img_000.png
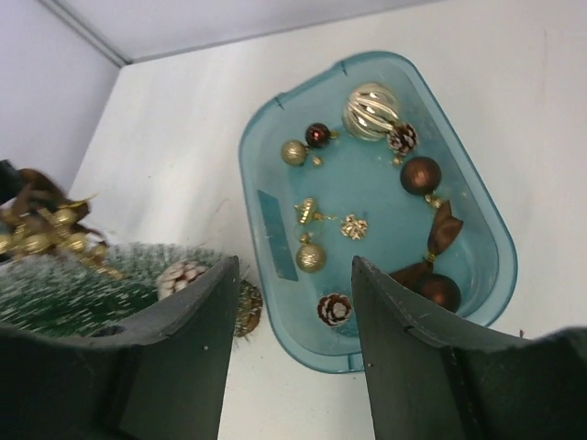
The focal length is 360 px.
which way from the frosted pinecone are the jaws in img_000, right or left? Right
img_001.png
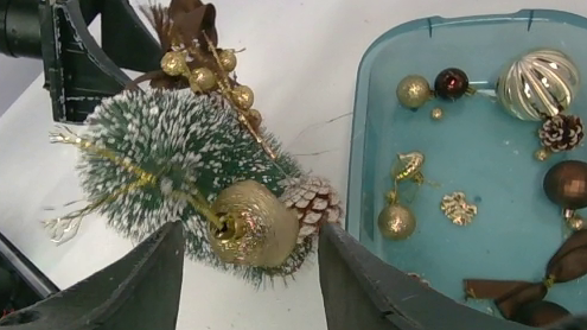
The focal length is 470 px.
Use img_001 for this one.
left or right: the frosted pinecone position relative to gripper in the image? Right
